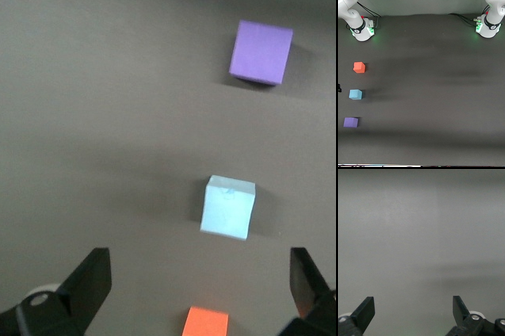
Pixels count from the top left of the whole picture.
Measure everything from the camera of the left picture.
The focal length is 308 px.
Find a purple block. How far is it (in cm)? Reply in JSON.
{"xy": [260, 52], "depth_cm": 34.9}
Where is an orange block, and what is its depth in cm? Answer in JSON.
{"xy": [205, 325], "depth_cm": 44.0}
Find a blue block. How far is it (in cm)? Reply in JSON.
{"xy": [228, 207], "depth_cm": 38.1}
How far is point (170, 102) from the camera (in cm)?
42.6
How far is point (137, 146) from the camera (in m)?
0.441
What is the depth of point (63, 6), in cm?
42.2
